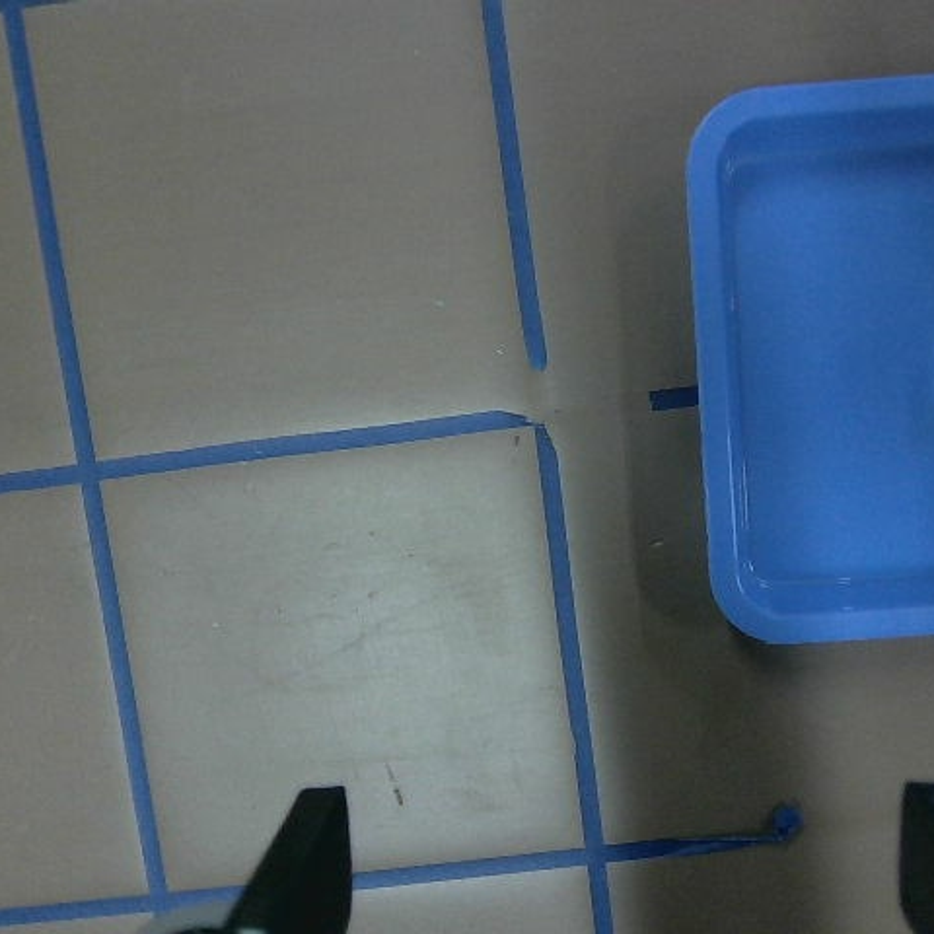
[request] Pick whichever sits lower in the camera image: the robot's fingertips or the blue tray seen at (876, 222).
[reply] the robot's fingertips
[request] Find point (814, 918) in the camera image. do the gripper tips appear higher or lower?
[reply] higher
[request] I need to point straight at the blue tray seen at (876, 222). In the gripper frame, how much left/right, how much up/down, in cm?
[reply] right 14.7 cm and up 15.1 cm
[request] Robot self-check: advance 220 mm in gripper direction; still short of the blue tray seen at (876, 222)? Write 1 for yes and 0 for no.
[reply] 1
